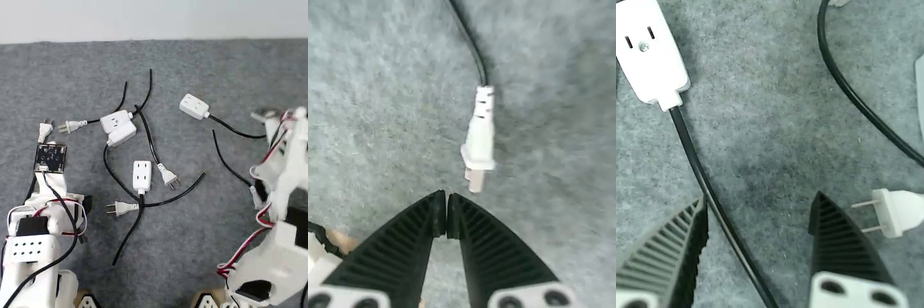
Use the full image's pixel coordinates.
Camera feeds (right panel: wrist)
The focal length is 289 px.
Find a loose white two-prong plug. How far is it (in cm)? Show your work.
Location: (898, 212)
Edges: (898, 237), (899, 191)
Span in the image = √((899 - 898)² + (237 - 191)²) = 46 px
True span ≈ 2.2 cm
Distance from the camera = focal length · true span / span in the image = 289 · 2.2 / 46 = 13.8 cm
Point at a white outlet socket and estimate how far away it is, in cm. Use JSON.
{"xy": [645, 53], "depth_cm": 14.6}
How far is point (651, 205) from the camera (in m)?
0.16
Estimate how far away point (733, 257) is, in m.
0.15
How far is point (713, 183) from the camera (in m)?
0.16
